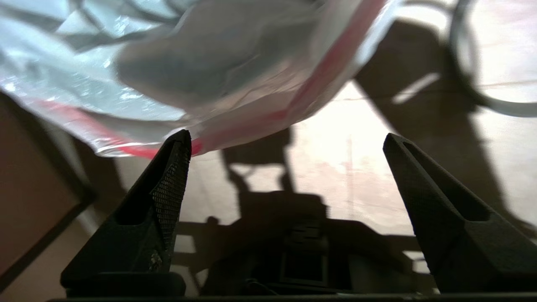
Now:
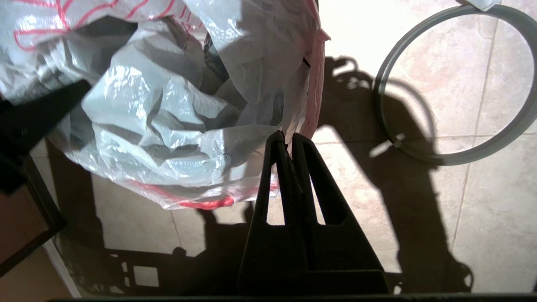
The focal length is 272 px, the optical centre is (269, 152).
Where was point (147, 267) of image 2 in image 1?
[183, 235]
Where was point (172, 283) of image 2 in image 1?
[209, 250]
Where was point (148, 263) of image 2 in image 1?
[183, 231]
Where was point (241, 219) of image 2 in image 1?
[277, 187]
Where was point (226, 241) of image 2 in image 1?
[262, 210]
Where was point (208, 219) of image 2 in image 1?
[240, 188]
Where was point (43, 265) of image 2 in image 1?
[82, 235]
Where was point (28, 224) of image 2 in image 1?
[59, 199]
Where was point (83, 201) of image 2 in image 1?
[109, 173]
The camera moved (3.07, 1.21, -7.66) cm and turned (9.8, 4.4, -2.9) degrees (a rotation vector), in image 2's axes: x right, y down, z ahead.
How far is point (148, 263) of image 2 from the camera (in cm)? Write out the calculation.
Match in image 1: (183, 231)
Lens distortion: small
With the camera's turn undone = (183, 231) rotated by (-9.8, -4.4, 2.9) degrees = (147, 282)
Shift in y = 282 - 263 = 19 px
Pixels from centre = 282 - 152 = 130 px
Depth = (focal length × move down - pixels from centre × move ahead) / shift = (272 × 1.21 - 130 × (-7.66)) / 19 = (329.12 - (-995.8)) / 19 = 1324.92 / 19 = 69.7 cm
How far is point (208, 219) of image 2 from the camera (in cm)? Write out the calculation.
Match in image 1: (240, 188)
Lens distortion: small
With the camera's turn undone = (240, 188) rotated by (-9.8, -4.4, 2.9) degrees = (214, 235)
Shift in y = 235 - 219 = 16 px
Pixels from centre = 235 - 152 = 83 px
Depth = (focal length × move down - pixels from centre × move ahead) / shift = (272 × 1.21 - 83 × (-7.66)) / 16 = (329.12 - (-635.78)) / 16 = 964.9 / 16 = 60.3 cm
